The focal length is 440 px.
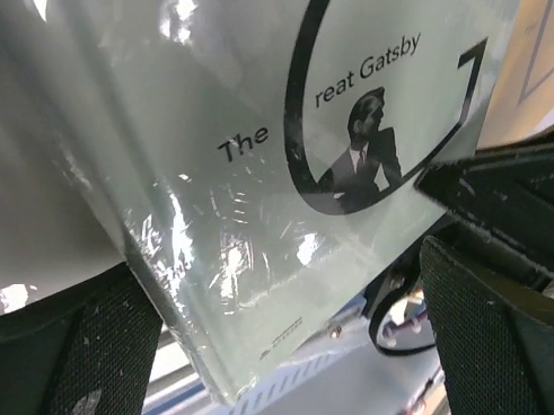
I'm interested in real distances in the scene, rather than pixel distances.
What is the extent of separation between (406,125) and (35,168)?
105mm

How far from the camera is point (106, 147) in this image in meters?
0.074

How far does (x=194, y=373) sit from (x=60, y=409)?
135mm

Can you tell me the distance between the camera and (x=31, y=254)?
0.383 ft

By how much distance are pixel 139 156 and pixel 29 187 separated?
1.74 inches

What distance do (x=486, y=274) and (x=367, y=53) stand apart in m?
0.061

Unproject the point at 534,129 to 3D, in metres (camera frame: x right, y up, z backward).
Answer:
(0.198, 0.060, -0.328)

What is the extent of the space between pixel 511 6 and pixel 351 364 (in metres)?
0.297

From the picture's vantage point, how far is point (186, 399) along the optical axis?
20.9 cm

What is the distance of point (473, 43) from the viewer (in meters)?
0.139

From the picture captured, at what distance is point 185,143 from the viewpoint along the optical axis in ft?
0.275

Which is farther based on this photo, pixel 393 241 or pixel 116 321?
pixel 393 241

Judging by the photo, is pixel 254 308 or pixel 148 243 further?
pixel 254 308

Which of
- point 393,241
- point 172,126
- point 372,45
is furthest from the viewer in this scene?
point 393,241

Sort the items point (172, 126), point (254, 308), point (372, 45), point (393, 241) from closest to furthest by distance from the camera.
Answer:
point (172, 126) → point (372, 45) → point (254, 308) → point (393, 241)

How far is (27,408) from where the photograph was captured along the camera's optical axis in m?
0.066

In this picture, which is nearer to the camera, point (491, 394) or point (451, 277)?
point (491, 394)

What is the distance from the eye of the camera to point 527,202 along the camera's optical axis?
6.24 inches

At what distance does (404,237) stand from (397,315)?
14.4 centimetres

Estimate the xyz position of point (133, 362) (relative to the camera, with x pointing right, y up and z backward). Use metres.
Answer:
(-0.033, -0.036, -0.105)

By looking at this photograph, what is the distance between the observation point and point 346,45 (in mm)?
98

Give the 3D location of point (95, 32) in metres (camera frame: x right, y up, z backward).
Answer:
(-0.025, 0.025, -0.062)

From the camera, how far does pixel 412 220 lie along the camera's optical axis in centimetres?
18.8
